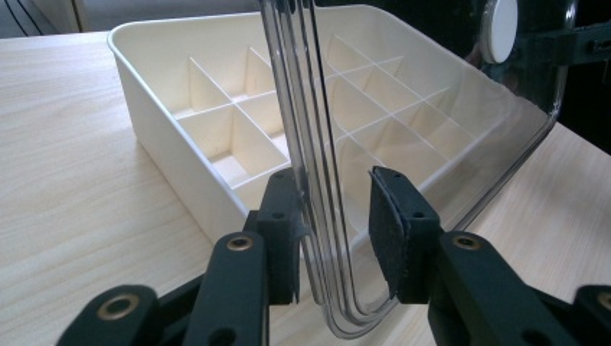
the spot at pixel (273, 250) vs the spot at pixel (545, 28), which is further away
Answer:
spot at pixel (545, 28)
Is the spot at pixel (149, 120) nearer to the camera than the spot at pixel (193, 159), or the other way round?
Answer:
spot at pixel (193, 159)
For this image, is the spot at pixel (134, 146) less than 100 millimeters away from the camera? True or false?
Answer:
false
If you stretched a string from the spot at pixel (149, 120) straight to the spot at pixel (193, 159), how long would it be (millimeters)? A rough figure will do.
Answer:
57
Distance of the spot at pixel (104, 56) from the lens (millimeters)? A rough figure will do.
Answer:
290
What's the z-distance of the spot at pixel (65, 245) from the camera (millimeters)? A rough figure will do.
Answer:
177
